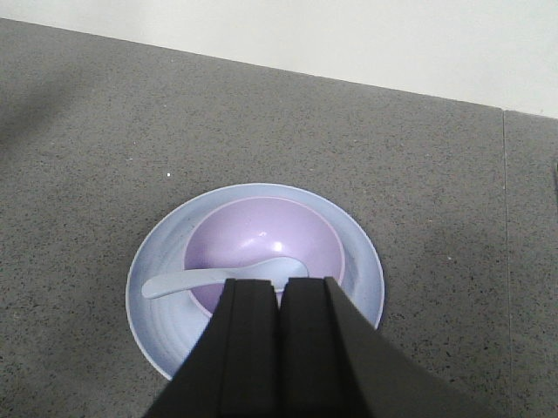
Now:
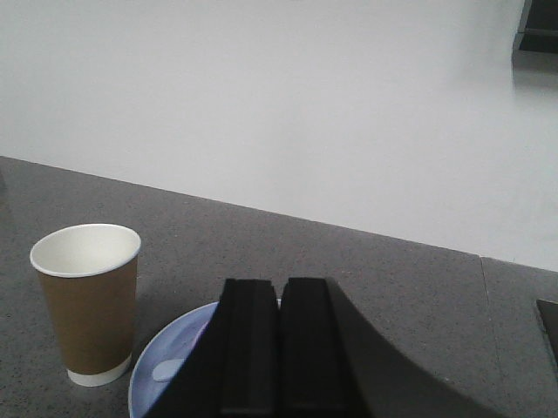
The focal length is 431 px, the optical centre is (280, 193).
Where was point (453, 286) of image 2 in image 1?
[468, 149]
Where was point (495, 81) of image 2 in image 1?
out of view
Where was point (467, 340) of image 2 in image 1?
[476, 214]
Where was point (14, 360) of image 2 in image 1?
[13, 260]
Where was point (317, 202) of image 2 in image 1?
[322, 54]
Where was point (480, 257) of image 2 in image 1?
[503, 111]
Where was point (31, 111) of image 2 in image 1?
out of view
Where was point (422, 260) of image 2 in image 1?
[437, 120]
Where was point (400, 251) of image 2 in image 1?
[413, 109]
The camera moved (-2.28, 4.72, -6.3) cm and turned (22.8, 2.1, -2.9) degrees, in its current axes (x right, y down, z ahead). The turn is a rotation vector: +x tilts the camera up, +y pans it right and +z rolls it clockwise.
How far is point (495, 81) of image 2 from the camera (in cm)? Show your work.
In image 1: out of view, so can't triangulate
Estimated depth ~ 58.9 cm
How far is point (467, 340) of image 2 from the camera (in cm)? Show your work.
In image 1: (476, 214)
Lens distortion: small
With the camera's turn undone = (476, 214) rotated by (-22.8, -2.1, 2.9) degrees = (472, 408)
Shift in y = 408 - 340 = 68 px
Pixels from centre = 408 - 193 = 215 px
Depth = (focal length * move down - pixels from centre * move ahead) / shift = (431 * 4.72 - 215 * (-6.3)) / 68 = (2034.32 - (-1354.5)) / 68 = 3388.82 / 68 = 49.8 cm
